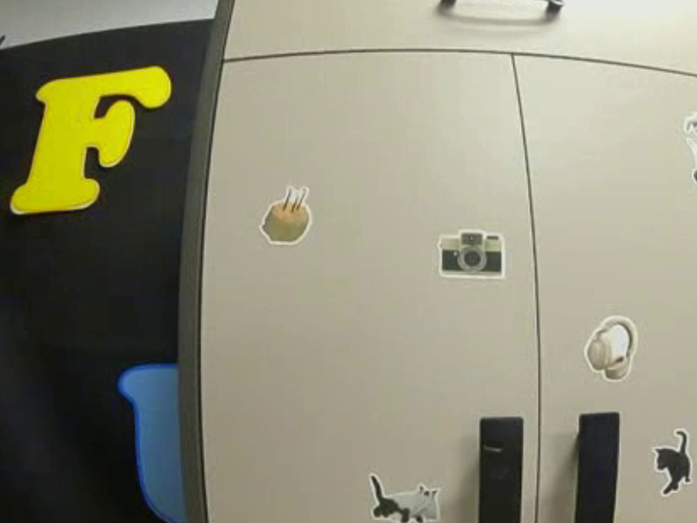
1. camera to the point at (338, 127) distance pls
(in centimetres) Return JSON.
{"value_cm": 43.6}
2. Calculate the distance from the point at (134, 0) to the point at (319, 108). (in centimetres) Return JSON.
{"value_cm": 90.6}
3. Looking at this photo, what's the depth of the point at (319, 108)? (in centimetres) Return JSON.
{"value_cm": 44.2}
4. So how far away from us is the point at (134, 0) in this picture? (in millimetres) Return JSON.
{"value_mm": 1018}
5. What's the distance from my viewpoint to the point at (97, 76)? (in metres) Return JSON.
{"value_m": 0.914}
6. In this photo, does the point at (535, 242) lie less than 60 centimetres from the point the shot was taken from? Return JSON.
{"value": true}
